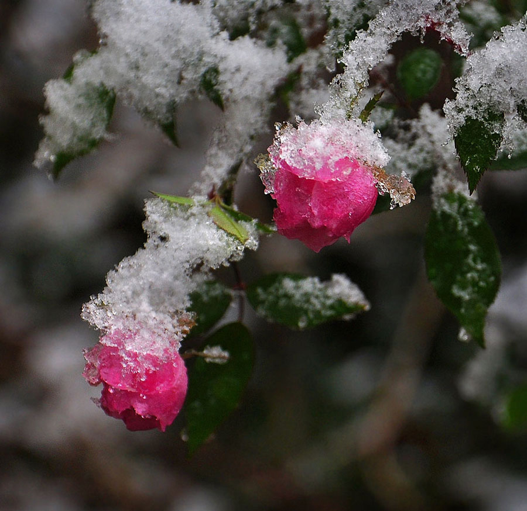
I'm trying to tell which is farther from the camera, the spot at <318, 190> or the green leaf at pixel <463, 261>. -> the green leaf at pixel <463, 261>
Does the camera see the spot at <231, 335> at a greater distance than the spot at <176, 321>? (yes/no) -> yes
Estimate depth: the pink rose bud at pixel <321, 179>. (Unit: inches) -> 7.6 inches
